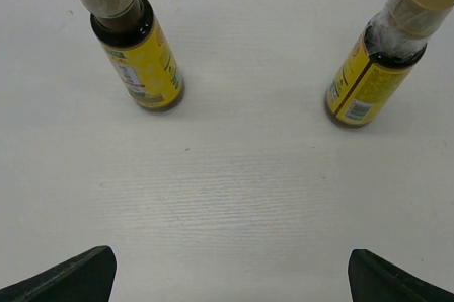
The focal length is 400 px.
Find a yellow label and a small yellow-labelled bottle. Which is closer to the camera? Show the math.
Yellow label: pixel (147, 70), depth: about 25.6 cm
Small yellow-labelled bottle: pixel (125, 24), depth: about 21.1 cm
Depths: 21.1 < 25.6
Closer to the camera: small yellow-labelled bottle
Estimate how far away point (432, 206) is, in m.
0.317
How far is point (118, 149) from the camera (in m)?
0.320
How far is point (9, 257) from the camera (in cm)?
30.9
